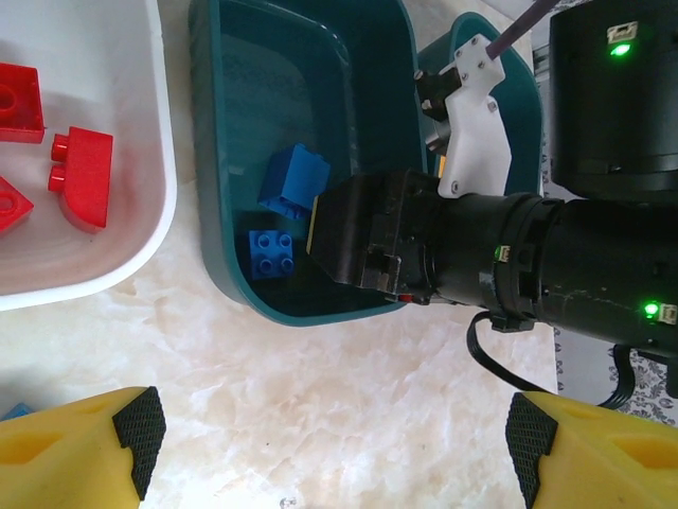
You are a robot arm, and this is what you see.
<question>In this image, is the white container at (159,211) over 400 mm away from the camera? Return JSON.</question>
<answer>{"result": false}</answer>
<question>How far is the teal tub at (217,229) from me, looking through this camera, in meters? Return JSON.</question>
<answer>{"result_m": 0.226}</answer>
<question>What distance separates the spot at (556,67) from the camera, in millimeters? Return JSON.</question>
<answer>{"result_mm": 142}</answer>
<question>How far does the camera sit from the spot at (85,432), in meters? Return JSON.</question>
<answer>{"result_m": 0.069}</answer>
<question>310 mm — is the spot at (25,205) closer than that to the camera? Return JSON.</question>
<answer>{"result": true}</answer>
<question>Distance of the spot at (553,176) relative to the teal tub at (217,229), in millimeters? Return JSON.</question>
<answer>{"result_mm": 162}</answer>
